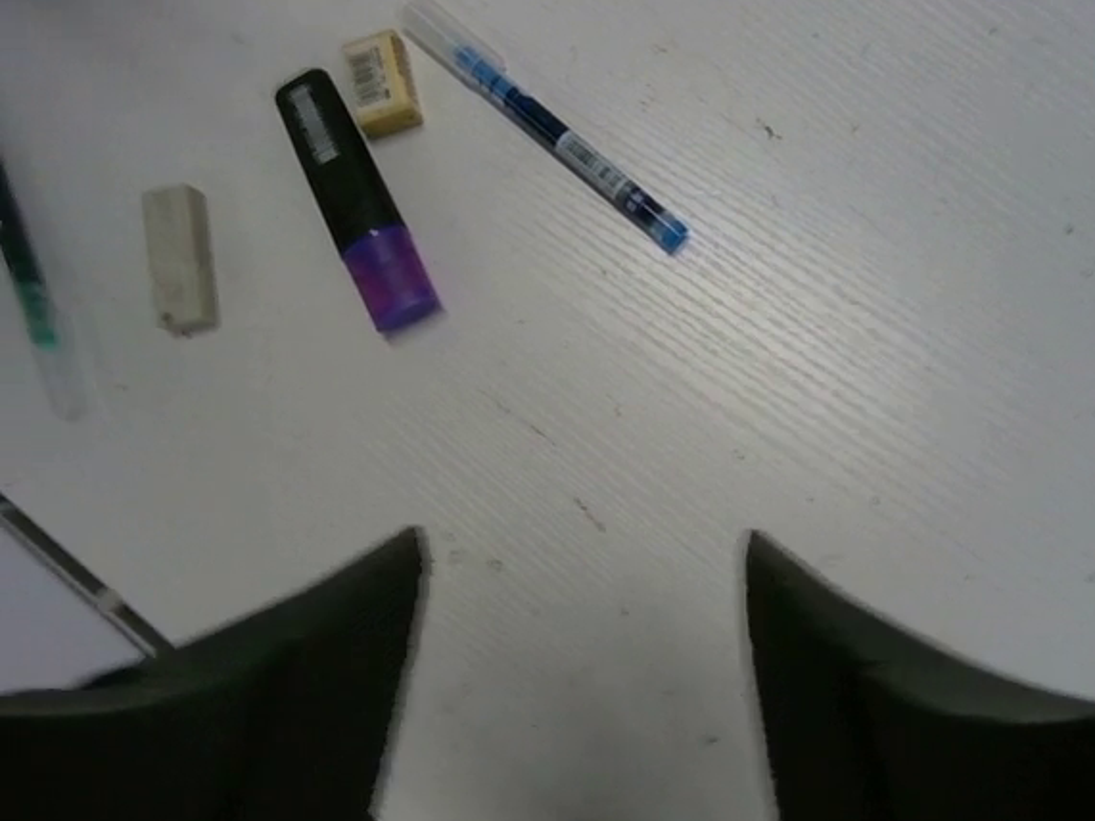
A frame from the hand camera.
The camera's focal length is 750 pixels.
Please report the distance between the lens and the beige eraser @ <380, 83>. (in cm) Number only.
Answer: 28
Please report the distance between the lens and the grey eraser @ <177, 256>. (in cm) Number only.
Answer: 29
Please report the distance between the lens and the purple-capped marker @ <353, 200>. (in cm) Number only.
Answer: 28
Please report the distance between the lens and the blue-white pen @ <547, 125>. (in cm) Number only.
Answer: 27
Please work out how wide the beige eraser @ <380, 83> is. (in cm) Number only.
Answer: 2
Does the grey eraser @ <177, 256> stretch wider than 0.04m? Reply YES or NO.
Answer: NO
